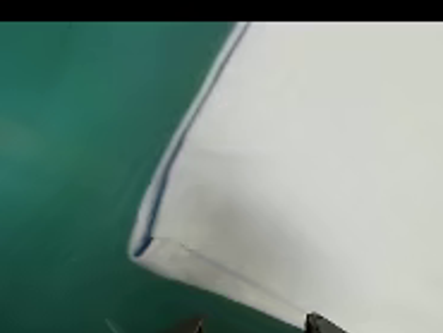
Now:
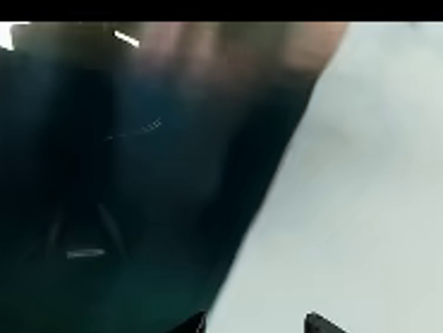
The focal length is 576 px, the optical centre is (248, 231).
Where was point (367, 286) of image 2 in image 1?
[368, 283]
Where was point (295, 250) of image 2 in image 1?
[316, 226]
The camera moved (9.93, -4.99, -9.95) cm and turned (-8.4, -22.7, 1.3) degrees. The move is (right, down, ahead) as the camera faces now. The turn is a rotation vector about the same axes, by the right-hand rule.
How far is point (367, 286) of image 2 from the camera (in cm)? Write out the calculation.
Match in image 1: (368, 283)
Lens distortion: small
Without the rotation = (368, 283) rotated by (8.4, 22.7, -1.3) degrees = (643, 193)
Shift in x = 643 - 367 = 276 px
Pixels from centre = 643 - 248 = 395 px
Depth = (focal length * move right - pixels from centre * move ahead) / shift = (576 * 9.93 - 395 * (-9.95)) / 276 = (5719.68 - (-3930.25)) / 276 = 9649.93 / 276 = 35.0 cm
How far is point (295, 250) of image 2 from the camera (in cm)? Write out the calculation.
Match in image 1: (316, 226)
Lens distortion: small
Without the rotation = (316, 226) rotated by (8.4, 22.7, -1.3) degrees = (575, 128)
Shift in x = 575 - 295 = 280 px
Pixels from centre = 575 - 248 = 327 px
Depth = (focal length * move right - pixels from centre * move ahead) / shift = (576 * 9.93 - 327 * (-9.95)) / 280 = (5719.68 - (-3253.65)) / 280 = 8973.33 / 280 = 32.0 cm
